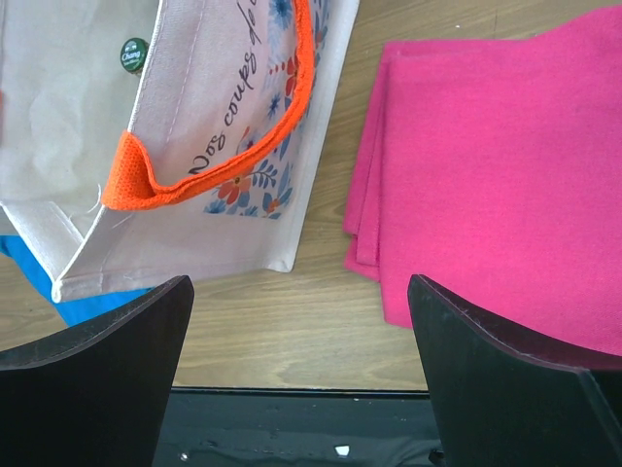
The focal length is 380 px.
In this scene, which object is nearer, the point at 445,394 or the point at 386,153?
the point at 445,394

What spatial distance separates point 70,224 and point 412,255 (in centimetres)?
26.3

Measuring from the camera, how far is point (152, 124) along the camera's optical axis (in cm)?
19.3

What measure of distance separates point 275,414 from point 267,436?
1.09 inches

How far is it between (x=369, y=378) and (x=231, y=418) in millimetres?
181

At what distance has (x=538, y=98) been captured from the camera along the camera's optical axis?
0.32 metres

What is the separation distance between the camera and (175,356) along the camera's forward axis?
0.433 feet

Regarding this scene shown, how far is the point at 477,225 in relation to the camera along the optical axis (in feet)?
1.06

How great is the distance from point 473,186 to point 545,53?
0.413 feet

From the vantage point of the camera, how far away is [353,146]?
405 millimetres

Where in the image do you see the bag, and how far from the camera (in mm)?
(224,117), 243 mm

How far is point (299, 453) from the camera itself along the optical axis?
16.38 inches

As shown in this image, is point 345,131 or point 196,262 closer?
point 196,262

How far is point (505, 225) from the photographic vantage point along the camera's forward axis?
1.040 feet

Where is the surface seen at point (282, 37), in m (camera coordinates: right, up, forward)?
(-0.024, 0.148, 0.284)

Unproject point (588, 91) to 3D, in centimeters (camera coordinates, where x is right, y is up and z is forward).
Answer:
(22.1, 11.5, 30.4)

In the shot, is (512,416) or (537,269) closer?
(512,416)

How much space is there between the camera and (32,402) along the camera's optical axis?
0.215ft
